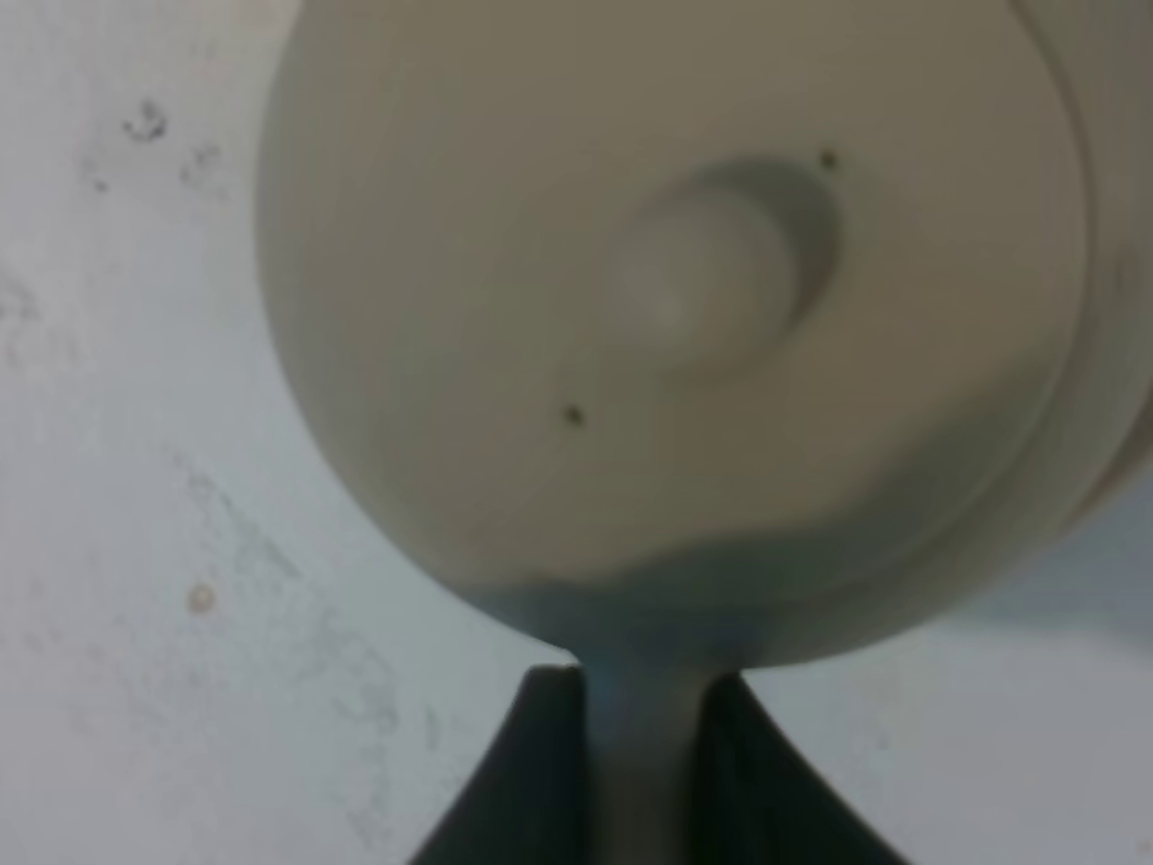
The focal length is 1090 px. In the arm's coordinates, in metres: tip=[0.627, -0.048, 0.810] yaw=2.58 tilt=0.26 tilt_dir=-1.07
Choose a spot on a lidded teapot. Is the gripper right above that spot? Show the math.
Lidded teapot: at (685, 325)
Where the gripper would land: (662, 544)
Error right in the picture ≈ 0.008 m
Error up in the picture ≈ 0.044 m
Picture right, in the arm's axes = (cos(yaw), sin(yaw)) = (cos(2.58), sin(2.58)) = (-0.846, 0.533)
Picture up, in the arm's axes = (-sin(yaw), cos(yaw)) = (-0.533, -0.846)
Move = error right * picture right + error up * picture up = 0.008 * (-0.846, 0.533) + 0.044 * (-0.533, -0.846) = (-0.030, -0.033) m
Target = tip + move = (0.627, -0.048) + (-0.030, -0.033) = (0.597, -0.081) m
Distance to move = sqrt((-0.030)^2 + (-0.033)^2) = 0.045 m
Lined up (within 0.02 m)? 0.045 >= 0.02, so no
